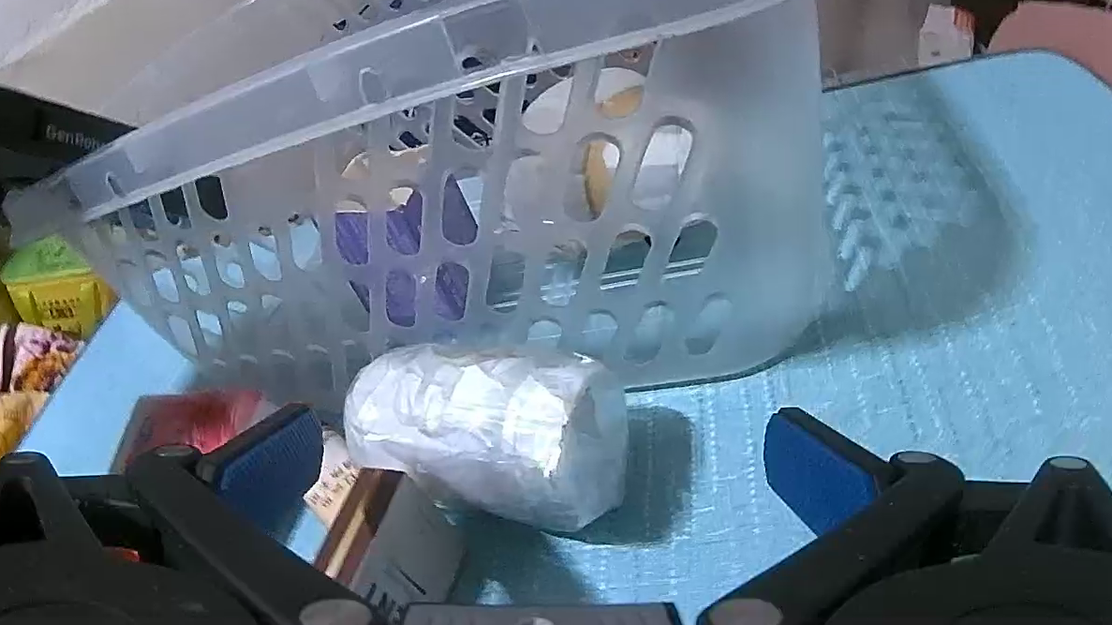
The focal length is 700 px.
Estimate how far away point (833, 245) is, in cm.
22.0
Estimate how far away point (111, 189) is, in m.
0.164
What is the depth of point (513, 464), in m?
0.148
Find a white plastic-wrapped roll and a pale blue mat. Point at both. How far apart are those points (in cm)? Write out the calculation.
White plastic-wrapped roll: pixel (489, 432), depth ~ 15.4 cm
Pale blue mat: pixel (1070, 277), depth ~ 16.9 cm
Difference in the image plane ~ 17.6 cm
Depth difference = 16.9 - 15.4 = 1.5 cm
Straight-line distance = sqrt(difference in the image plane**2 + depth difference**2) = sqrt(17.6**2 + 1.5**2) = 17.7 cm
